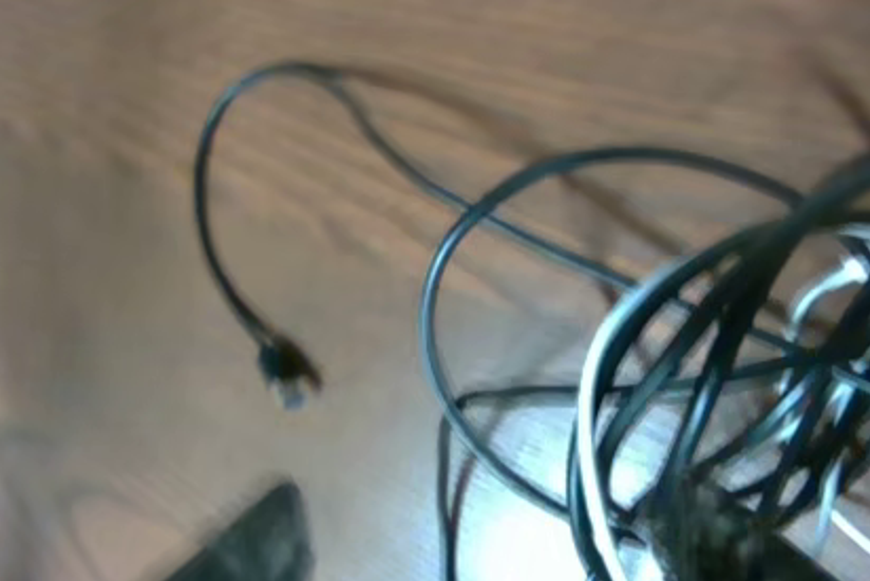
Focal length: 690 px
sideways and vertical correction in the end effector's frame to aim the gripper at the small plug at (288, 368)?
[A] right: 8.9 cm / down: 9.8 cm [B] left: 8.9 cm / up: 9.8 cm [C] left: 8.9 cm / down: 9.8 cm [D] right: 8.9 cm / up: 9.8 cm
C
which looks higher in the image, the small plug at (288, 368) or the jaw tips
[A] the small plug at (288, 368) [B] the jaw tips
A
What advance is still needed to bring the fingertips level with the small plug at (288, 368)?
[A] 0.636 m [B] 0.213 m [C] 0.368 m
B
